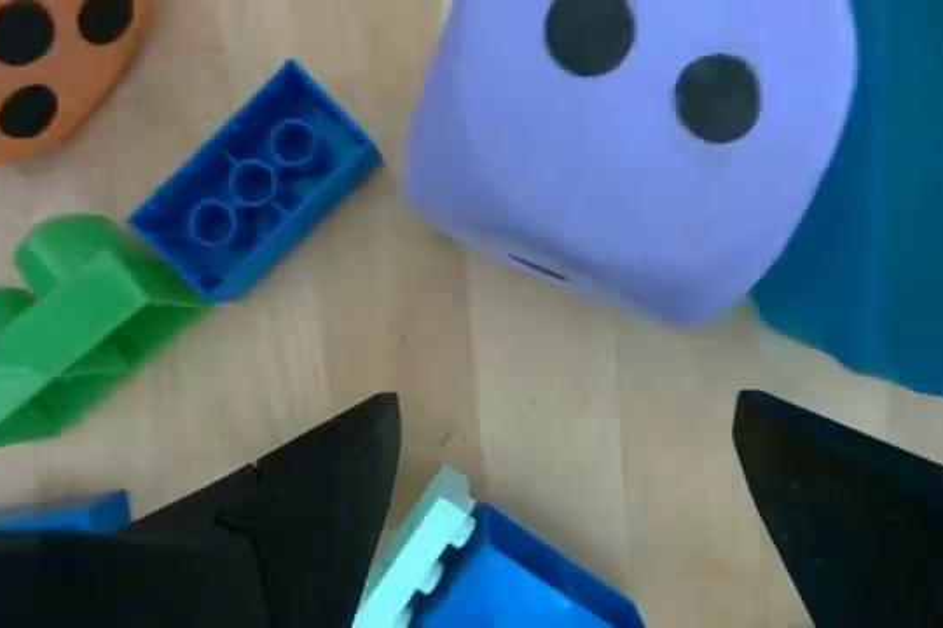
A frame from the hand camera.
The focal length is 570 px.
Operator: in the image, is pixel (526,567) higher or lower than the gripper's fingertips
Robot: Lower.
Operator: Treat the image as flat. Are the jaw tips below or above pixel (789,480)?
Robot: Above.
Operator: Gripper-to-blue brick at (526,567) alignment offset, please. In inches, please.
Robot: Left 0.2 inches; down 2.4 inches.
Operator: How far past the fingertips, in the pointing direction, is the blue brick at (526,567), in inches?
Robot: Approximately 0.9 inches.
